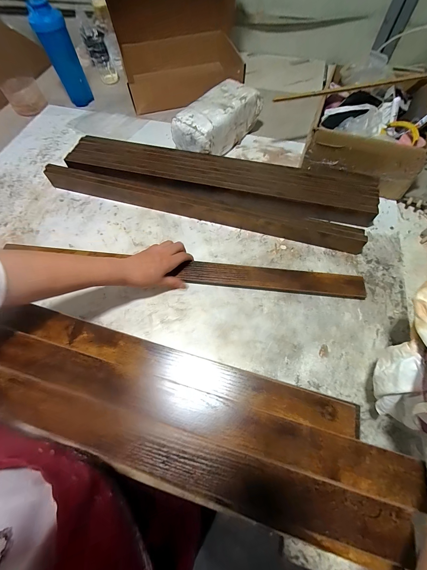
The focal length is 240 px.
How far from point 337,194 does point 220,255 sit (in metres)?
0.296

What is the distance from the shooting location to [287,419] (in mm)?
276

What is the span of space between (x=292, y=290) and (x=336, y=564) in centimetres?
37.9

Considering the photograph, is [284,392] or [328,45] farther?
[328,45]

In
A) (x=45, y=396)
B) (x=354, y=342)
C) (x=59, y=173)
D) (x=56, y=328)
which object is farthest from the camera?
(x=59, y=173)

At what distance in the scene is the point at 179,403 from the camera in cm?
28.6

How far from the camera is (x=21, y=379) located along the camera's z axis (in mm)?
295

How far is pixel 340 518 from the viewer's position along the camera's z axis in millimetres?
232

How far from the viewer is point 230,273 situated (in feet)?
1.538

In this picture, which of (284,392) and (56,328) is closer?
(284,392)

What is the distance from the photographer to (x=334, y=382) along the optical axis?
0.390m

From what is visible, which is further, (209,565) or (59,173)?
(209,565)

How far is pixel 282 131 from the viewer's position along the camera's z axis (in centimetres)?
74.8

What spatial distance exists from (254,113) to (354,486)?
78.6cm

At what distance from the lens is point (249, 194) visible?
54.4 cm

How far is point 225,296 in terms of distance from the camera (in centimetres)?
46.7

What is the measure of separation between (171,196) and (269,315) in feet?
1.104

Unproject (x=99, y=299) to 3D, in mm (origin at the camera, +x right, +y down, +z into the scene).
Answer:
(-223, 29, 463)

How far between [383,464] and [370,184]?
53.3 cm

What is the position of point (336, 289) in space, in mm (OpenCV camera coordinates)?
(235, 10, 452)

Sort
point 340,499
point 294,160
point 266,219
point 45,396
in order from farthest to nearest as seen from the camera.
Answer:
point 294,160 > point 266,219 > point 45,396 > point 340,499

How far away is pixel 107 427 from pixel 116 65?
1.225 metres

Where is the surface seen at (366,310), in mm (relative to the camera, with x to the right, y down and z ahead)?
(292, 49, 450)
